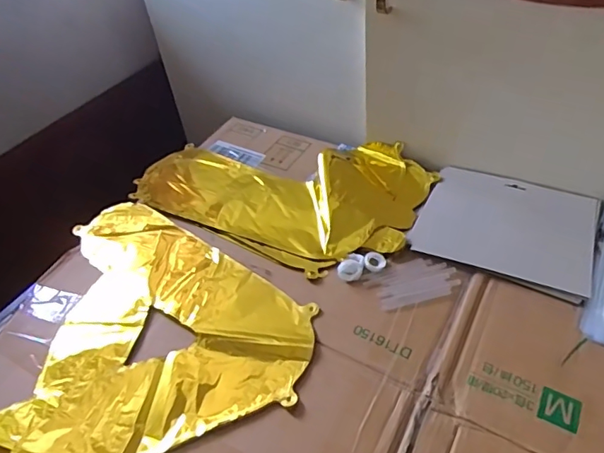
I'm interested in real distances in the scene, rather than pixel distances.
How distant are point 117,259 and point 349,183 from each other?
327mm

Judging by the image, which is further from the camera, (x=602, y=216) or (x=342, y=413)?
(x=602, y=216)

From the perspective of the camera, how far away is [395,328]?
54.5cm

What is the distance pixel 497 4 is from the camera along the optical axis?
0.596m

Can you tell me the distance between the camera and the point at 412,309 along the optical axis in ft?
1.834

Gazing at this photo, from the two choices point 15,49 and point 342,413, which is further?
point 15,49

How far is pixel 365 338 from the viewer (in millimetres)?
539

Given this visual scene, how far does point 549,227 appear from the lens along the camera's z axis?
0.615 meters

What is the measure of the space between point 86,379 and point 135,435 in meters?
0.092

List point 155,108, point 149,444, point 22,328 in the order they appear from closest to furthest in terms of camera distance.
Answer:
1. point 149,444
2. point 22,328
3. point 155,108

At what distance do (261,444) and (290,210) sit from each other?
1.025 ft

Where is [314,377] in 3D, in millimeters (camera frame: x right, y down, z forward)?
(13, 152, 509)

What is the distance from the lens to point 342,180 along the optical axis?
69.7 cm

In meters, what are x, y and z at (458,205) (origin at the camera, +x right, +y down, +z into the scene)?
(0.207, -0.029, 0.657)

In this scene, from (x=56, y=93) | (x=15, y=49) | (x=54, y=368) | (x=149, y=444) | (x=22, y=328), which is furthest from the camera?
(x=56, y=93)

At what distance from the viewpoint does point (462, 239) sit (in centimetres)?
61.6

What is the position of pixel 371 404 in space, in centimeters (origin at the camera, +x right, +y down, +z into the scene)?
(6.6, 17.1, 48.8)

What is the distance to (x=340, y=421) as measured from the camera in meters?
0.479

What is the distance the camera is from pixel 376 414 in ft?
1.579

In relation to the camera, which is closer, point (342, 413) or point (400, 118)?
point (342, 413)

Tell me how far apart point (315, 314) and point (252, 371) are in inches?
3.75

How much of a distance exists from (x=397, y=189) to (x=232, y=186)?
0.243m

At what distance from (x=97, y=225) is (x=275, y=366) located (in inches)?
13.81
